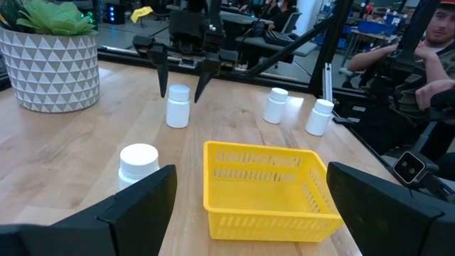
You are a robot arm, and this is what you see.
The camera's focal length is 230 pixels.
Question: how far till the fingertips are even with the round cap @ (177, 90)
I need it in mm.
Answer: 289

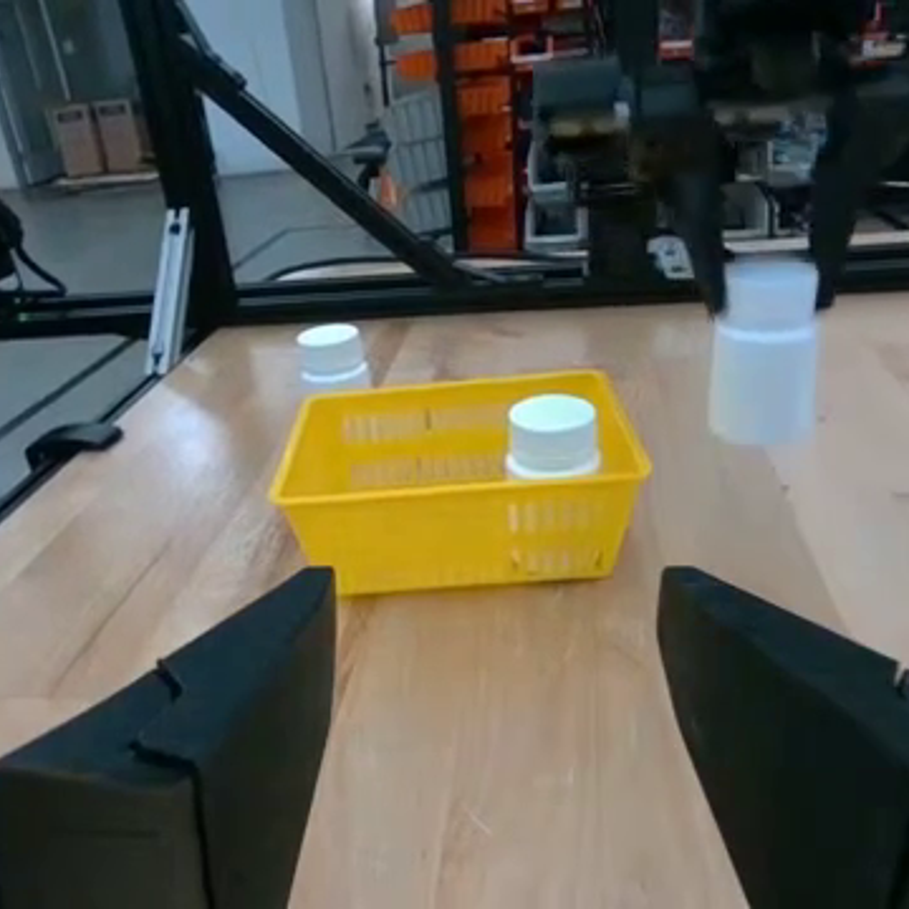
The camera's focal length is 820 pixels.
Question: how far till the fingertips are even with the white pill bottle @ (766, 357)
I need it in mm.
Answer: 219

